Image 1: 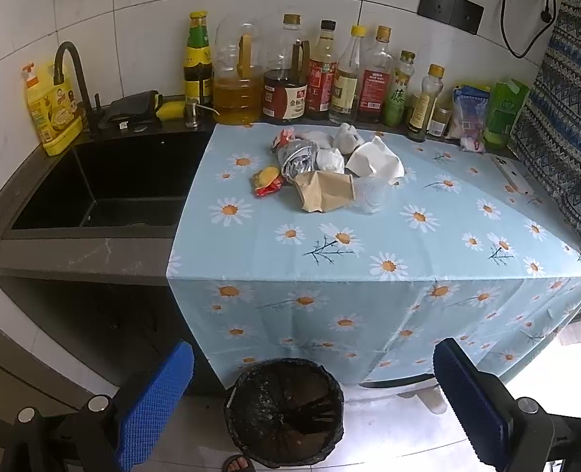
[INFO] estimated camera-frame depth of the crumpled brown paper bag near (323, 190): 17.6 inches.
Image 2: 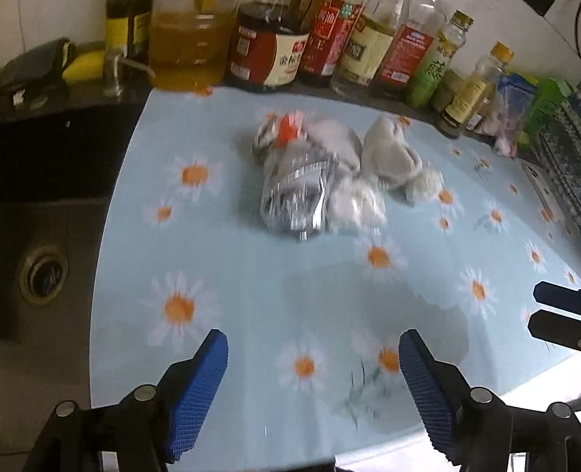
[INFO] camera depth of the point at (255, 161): 12.3 inches.
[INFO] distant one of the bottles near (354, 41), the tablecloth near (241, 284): The bottles.
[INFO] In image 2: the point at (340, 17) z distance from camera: 12.8 inches.
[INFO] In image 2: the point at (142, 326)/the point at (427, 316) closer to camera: The point at (142, 326).
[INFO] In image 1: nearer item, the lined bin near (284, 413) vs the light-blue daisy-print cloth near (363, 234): The light-blue daisy-print cloth.
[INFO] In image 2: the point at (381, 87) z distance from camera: 17.5 inches.
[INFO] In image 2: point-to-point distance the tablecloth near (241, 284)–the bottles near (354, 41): 14.3 inches.
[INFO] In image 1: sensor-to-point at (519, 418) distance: 2.1 inches.
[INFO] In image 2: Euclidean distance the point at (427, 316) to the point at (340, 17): 15.2 inches.
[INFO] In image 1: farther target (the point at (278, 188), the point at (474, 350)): The point at (474, 350).
